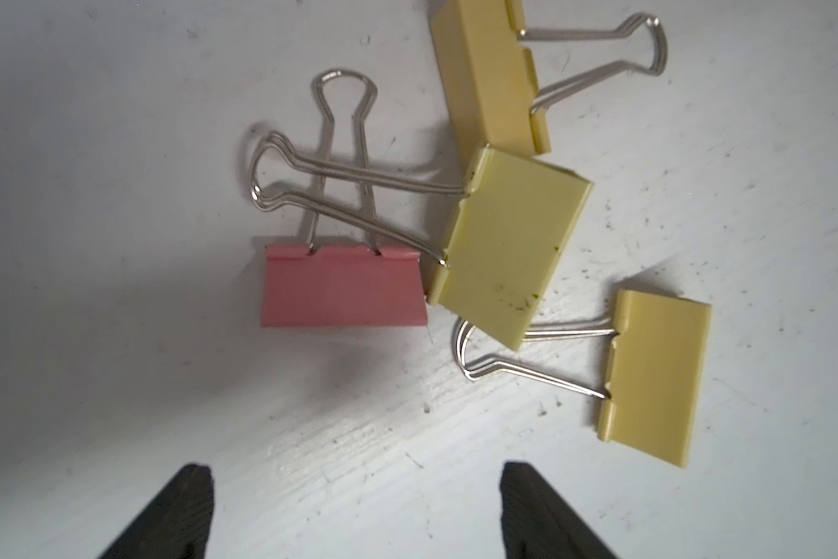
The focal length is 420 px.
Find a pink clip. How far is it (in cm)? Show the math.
Pixel: (334, 286)
Opposite edges: (265, 285), (421, 285)
Size in the image = 421 - 265 = 156 px
Actual size ~ 5.0 cm
Distance from the camera = focal length * actual size / size in the image = 420 * 5.0 / 156 = 13.5 cm
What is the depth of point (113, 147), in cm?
13.7
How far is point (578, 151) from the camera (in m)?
0.15
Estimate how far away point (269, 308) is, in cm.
12.7
